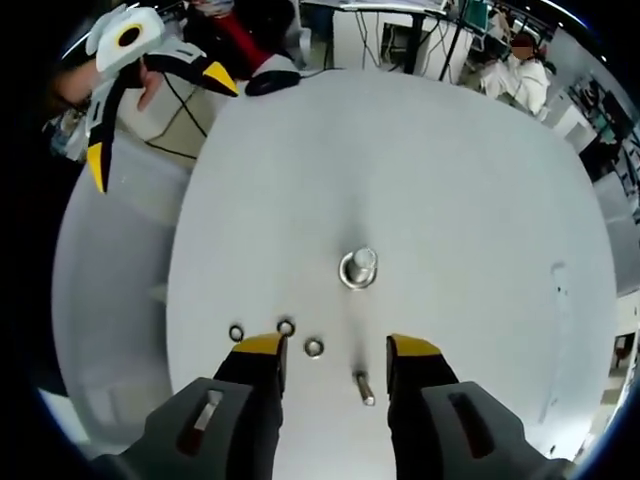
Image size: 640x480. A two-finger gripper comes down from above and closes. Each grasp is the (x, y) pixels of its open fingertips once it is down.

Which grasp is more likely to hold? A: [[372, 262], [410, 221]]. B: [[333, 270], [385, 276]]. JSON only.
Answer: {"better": "B", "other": "finger_hits_object"}

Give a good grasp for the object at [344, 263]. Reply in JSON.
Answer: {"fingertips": [[339, 245], [382, 291]]}

